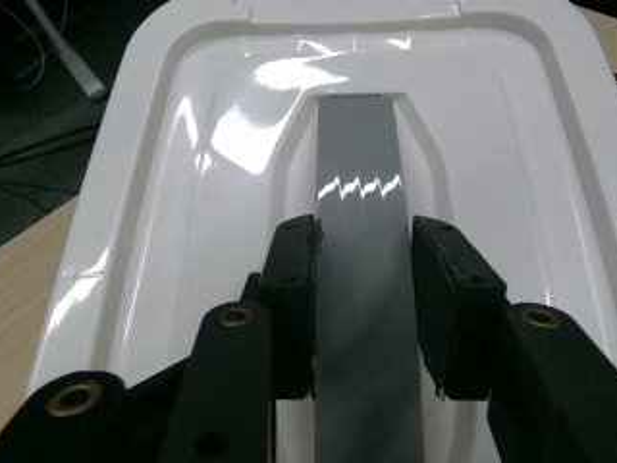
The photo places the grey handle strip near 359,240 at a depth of 10.1 cm.
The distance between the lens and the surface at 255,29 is 16.0 cm.
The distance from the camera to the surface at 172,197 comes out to 12.6 cm.
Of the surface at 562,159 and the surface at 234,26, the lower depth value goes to the surface at 562,159.
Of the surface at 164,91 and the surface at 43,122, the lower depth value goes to the surface at 164,91.
